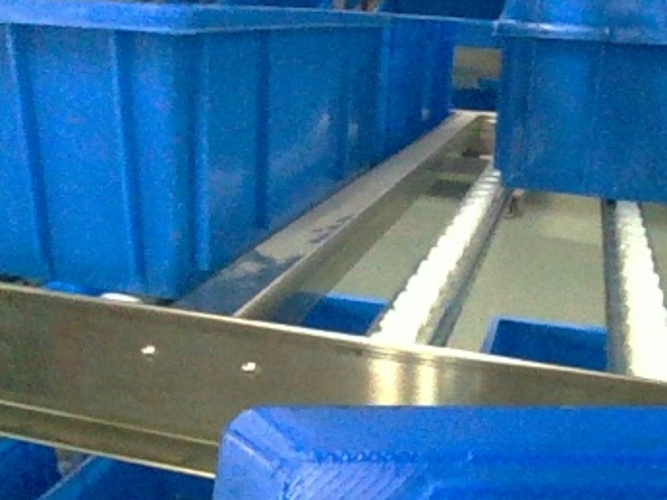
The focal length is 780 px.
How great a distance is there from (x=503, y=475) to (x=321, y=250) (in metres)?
0.467

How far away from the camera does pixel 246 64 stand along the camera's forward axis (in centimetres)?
52.1

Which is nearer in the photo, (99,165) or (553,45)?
(99,165)

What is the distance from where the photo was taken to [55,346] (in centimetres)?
43.3

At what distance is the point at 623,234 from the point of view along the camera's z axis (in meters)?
0.692

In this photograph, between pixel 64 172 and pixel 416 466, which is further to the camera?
pixel 64 172

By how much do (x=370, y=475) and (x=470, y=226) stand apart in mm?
636

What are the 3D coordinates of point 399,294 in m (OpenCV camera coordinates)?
(0.044, 0.030, 0.519)

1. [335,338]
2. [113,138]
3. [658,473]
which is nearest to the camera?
[658,473]

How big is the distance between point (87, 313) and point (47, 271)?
9.3 cm

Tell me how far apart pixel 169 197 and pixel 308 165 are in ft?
0.748

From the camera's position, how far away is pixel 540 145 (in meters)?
0.811

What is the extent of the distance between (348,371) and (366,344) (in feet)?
0.056

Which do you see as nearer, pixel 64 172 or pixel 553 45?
pixel 64 172

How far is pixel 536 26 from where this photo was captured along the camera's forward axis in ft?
2.517

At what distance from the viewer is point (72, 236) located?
48.5cm

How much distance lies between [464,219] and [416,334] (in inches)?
10.25

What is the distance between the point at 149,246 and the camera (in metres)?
0.474

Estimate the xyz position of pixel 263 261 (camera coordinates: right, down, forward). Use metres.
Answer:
(-0.043, 0.008, 0.501)

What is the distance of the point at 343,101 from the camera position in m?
0.729

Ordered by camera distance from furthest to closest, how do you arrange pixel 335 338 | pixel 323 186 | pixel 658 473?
pixel 323 186 > pixel 335 338 > pixel 658 473

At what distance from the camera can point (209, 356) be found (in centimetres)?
40.9

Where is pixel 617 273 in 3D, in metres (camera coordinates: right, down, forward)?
(0.228, 0.019, 0.611)
